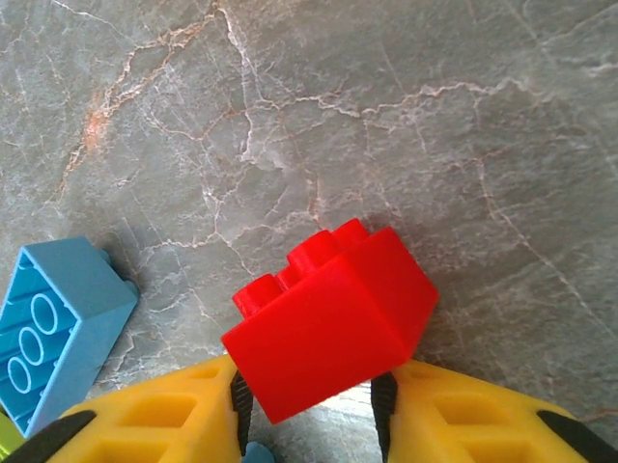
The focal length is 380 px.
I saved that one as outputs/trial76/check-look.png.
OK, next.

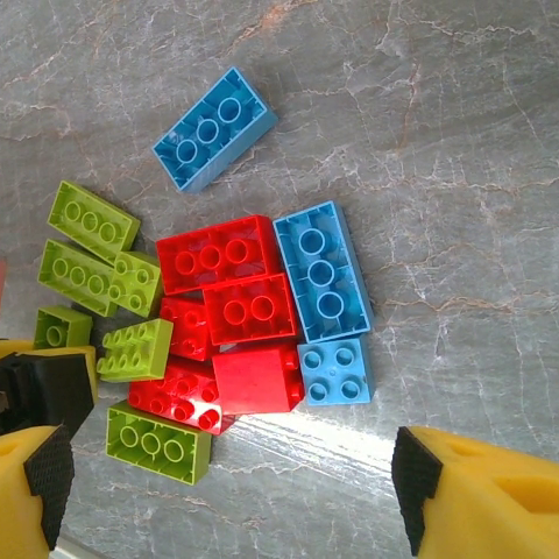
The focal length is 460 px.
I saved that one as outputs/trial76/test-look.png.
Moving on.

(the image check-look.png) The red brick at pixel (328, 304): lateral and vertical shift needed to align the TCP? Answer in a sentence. Move 0.2 cm to the right and 3.3 cm up.
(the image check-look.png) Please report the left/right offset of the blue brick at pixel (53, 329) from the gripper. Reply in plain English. 7.8 cm to the left to line up with the blue brick at pixel (53, 329).
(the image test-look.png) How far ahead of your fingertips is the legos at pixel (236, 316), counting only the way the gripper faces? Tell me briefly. 14.3 cm ahead.
